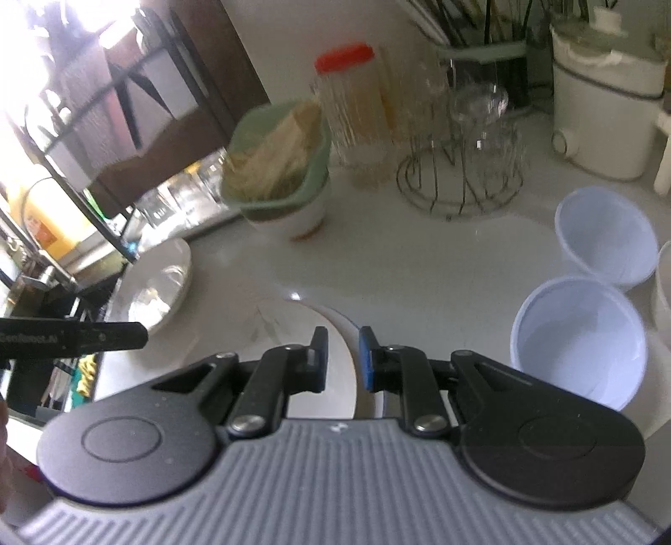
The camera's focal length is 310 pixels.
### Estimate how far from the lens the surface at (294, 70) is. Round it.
About 0.44 m.

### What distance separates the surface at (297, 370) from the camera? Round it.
About 0.09 m.

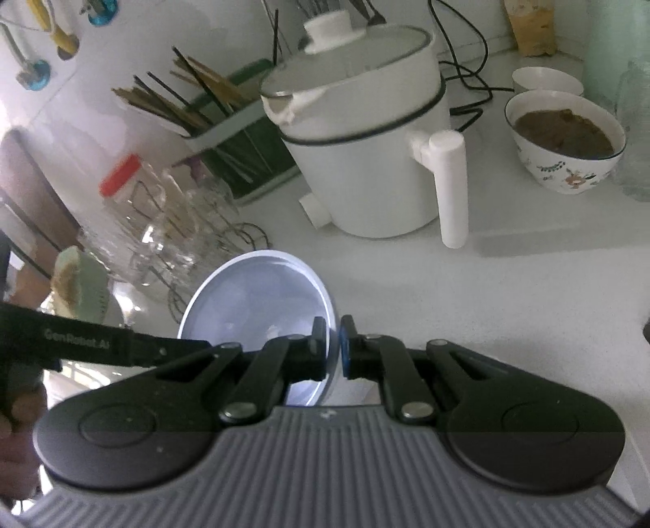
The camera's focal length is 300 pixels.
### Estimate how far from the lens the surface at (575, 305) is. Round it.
About 0.19 m.

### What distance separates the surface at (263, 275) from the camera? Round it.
About 0.17 m.

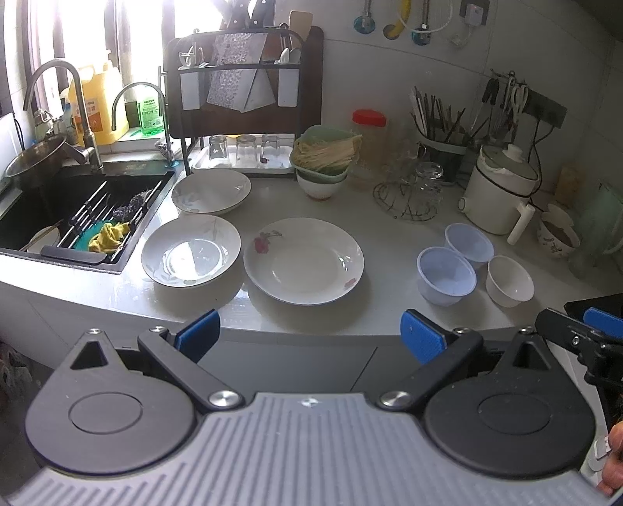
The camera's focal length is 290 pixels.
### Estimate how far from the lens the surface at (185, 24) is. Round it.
About 0.66 m.

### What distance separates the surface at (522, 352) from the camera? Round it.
About 0.08 m.

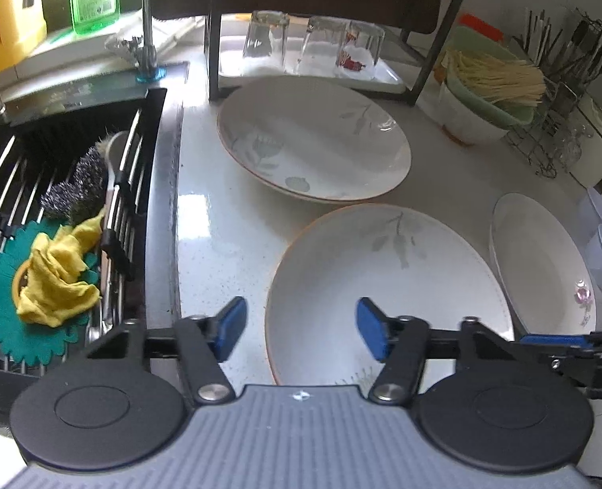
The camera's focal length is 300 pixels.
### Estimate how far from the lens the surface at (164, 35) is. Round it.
About 0.33 m.

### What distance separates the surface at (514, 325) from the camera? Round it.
About 0.20 m.

